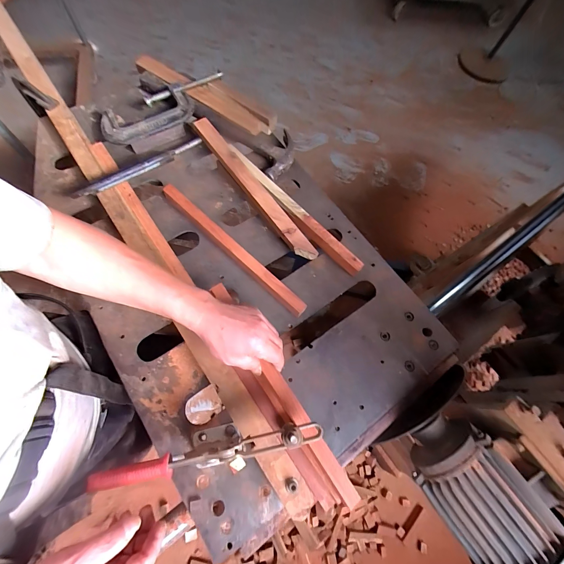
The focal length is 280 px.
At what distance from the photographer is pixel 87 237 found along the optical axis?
1.102ft

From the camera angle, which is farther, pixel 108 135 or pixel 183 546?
pixel 183 546

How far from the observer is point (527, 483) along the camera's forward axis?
45.2cm

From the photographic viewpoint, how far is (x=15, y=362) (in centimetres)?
25.9

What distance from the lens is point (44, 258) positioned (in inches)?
12.52

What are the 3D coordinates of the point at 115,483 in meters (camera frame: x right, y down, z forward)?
(-0.192, 0.232, 0.326)

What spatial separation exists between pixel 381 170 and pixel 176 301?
1.697m

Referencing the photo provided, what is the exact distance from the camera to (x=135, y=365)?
456mm

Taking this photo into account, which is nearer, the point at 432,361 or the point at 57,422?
the point at 57,422

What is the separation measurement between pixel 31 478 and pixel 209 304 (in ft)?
0.819

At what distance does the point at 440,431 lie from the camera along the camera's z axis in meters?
0.504

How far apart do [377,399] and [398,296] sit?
195 millimetres

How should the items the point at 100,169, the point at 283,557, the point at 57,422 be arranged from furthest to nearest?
the point at 283,557 → the point at 100,169 → the point at 57,422

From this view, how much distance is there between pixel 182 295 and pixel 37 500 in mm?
263

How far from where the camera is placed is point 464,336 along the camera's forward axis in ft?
3.443

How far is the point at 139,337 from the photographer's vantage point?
18.52 inches

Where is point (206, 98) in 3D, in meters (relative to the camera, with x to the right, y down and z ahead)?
(-0.173, -0.420, 0.647)

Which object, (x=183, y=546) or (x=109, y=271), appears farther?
(x=183, y=546)

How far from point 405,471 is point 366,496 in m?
0.181

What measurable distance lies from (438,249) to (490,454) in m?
1.299

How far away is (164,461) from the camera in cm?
34.1

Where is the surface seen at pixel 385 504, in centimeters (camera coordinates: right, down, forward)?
(39.7, 85.2, 108.0)

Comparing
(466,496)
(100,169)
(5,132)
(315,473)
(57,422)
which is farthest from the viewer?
(5,132)
